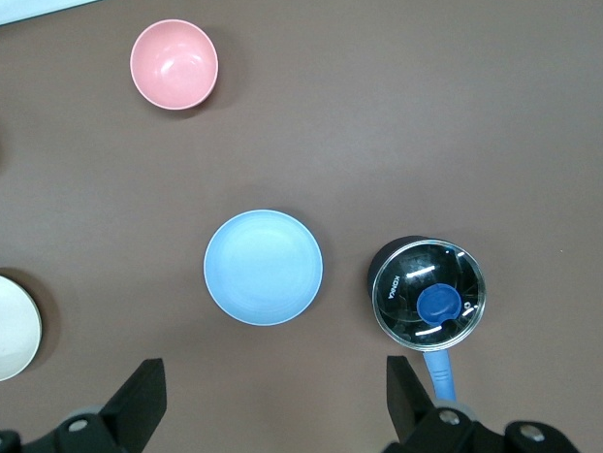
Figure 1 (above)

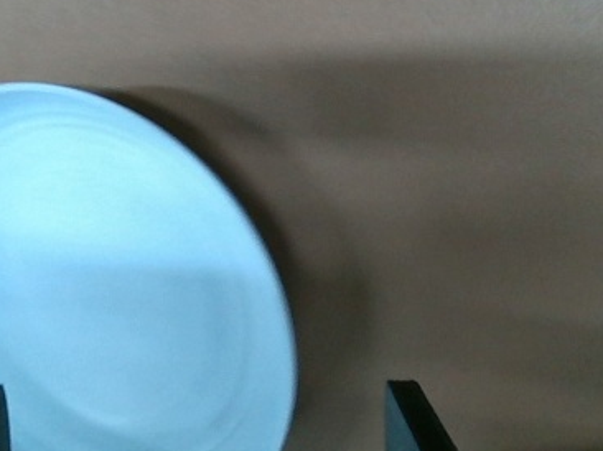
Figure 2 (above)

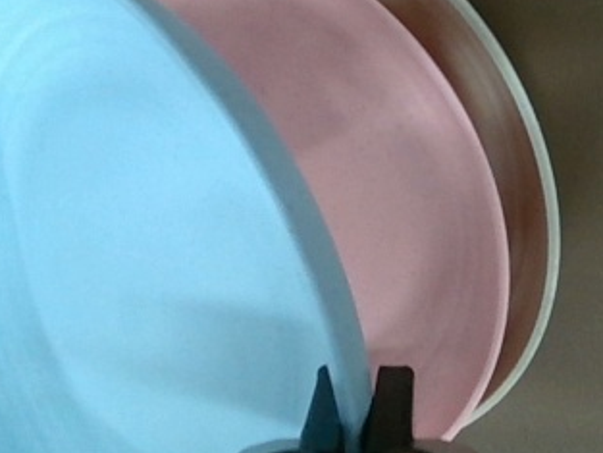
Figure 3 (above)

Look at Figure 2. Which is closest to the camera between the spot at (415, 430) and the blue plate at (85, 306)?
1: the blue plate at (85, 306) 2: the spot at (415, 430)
2
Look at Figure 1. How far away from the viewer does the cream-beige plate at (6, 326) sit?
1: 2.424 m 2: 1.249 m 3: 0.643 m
3
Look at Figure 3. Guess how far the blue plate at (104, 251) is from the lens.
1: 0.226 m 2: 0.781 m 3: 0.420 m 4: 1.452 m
1
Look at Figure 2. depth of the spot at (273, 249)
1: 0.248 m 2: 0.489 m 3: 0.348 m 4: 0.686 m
1
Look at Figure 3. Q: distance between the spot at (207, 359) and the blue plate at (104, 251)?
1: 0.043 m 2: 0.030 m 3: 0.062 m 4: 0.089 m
1
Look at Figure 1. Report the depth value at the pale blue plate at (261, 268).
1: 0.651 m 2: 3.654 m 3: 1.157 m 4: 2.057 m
1
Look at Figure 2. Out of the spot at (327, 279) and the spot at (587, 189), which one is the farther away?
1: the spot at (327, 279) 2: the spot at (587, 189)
1
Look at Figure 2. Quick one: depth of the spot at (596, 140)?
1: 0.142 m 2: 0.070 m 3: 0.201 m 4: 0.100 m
3
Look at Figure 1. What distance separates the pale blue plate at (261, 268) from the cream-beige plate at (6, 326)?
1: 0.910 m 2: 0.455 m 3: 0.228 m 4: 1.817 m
2
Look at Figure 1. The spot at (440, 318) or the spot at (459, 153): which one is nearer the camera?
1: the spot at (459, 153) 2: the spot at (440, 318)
2
